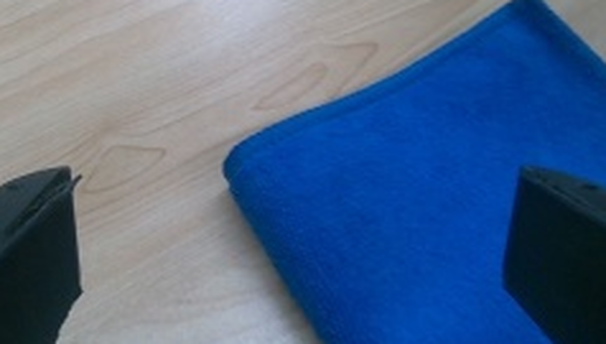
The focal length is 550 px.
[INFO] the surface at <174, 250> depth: 0.172 m
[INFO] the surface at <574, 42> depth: 0.213 m
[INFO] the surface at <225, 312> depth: 0.164 m
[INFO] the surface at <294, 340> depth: 0.163 m
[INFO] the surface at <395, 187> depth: 0.185 m
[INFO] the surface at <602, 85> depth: 0.212 m
